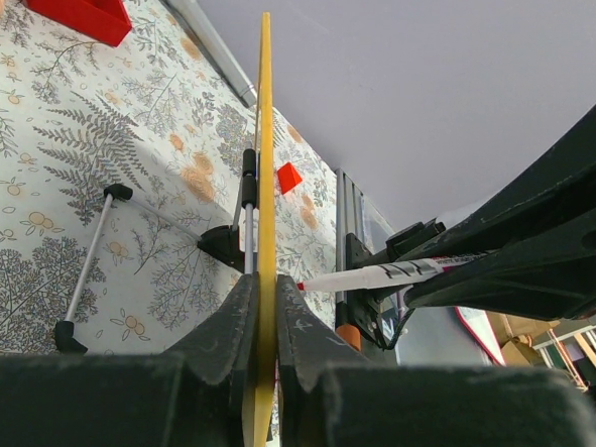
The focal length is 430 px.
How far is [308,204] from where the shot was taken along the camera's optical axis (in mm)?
667

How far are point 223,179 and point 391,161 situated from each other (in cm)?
47.3

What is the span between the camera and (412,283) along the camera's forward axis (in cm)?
19.9

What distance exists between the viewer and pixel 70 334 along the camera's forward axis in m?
0.256

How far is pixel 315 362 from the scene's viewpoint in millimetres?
75

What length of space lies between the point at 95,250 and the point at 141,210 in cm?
7.1

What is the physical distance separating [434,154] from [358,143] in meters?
0.152

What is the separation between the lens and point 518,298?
20.7 cm

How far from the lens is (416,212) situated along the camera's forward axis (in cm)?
95.6

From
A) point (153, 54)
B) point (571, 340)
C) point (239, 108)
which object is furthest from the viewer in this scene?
point (571, 340)

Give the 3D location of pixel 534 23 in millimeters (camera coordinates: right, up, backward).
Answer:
(386, 327, -733)

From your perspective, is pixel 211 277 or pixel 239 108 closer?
pixel 211 277

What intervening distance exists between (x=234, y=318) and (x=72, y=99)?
1.174 feet

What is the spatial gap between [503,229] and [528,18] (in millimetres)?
687

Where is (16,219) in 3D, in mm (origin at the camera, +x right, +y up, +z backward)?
(-184, 3, -271)

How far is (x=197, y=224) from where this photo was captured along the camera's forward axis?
422mm

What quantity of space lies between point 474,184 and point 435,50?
0.950 ft

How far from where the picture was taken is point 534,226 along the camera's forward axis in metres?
0.206

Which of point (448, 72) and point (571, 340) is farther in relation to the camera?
point (571, 340)

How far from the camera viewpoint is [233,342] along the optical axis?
8.5cm

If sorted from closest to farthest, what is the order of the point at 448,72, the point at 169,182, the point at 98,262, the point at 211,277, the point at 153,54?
1. the point at 98,262
2. the point at 211,277
3. the point at 169,182
4. the point at 153,54
5. the point at 448,72

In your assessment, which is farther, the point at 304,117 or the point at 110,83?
the point at 304,117

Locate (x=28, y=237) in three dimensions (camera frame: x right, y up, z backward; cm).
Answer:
(-17.6, -0.9, -27.1)
